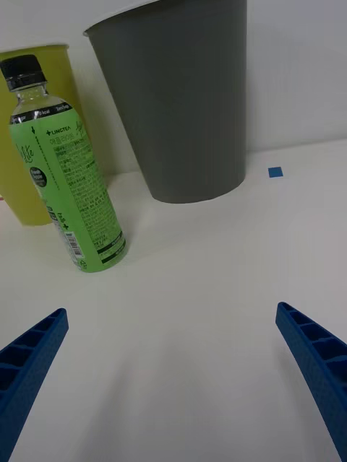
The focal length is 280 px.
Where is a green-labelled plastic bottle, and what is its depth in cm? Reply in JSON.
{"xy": [66, 170], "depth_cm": 25.1}
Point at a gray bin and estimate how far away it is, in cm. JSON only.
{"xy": [181, 94], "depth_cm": 32.1}
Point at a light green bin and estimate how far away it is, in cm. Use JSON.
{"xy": [16, 184], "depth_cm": 41.2}
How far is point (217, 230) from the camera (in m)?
0.33
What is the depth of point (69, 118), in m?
0.24
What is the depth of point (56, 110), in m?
0.24
